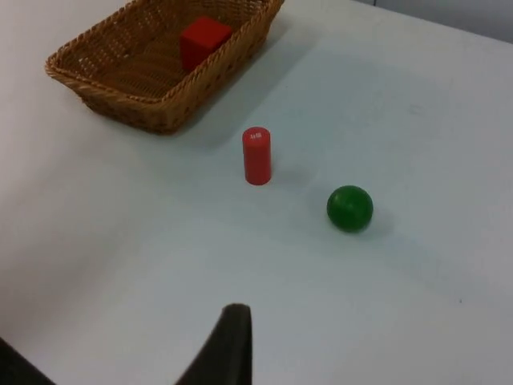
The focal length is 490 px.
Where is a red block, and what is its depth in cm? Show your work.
Position in the image: (205, 35)
Endpoints: (181, 56), (219, 22)
Size in pixels = √((219 − 181)² + (56 − 22)²) = 51 px
Actual size ≈ 6.3 cm
Distance from the camera = focal length × actual size ÷ size in pixels = 490 × 6.3 ÷ 51 = 60.5 cm
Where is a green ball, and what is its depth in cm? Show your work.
Position in the image: (349, 208)
Endpoints: (350, 185), (350, 232)
Size in pixels = 232 − 185 = 47 px
Actual size ≈ 4.5 cm
Distance from the camera = focal length × actual size ÷ size in pixels = 490 × 4.5 ÷ 47 = 46.9 cm
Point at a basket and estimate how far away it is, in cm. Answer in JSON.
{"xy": [122, 66], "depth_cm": 66.7}
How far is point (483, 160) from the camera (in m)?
0.538
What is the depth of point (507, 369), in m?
0.391
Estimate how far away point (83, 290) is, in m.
0.454
